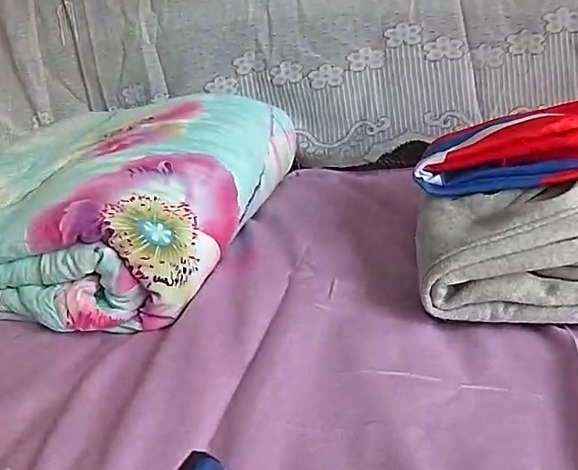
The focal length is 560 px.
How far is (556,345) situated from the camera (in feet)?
1.207

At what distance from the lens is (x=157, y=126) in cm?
66.5

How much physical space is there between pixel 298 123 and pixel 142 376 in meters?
0.533

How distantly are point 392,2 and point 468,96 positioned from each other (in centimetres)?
17.2

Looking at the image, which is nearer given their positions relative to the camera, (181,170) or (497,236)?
(497,236)

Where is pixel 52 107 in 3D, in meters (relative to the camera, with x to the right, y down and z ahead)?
(-0.448, -0.237, 0.944)

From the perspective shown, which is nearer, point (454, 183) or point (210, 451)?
point (210, 451)

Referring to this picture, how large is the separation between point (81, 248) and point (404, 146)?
49.0 centimetres

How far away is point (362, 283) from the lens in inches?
18.77

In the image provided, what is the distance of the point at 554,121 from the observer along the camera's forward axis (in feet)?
1.375

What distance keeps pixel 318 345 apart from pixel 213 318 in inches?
3.70

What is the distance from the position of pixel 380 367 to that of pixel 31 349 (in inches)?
11.90

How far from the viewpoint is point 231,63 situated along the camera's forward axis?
0.822m

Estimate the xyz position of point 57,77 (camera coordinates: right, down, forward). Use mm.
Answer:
(-435, -286, 922)

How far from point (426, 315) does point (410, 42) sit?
1.485 ft

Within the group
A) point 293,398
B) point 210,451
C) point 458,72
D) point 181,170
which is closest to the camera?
point 210,451

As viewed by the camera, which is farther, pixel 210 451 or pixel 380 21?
pixel 380 21

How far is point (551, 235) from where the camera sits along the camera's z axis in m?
0.372

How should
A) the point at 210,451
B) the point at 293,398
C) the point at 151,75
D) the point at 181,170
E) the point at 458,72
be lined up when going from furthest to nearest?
the point at 151,75 → the point at 458,72 → the point at 181,170 → the point at 293,398 → the point at 210,451

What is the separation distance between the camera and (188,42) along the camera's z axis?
83.1 cm

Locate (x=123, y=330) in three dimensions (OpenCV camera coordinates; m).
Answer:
(-0.147, 0.077, 0.464)

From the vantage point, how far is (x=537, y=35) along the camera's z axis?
65.2cm

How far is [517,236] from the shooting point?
0.380 metres
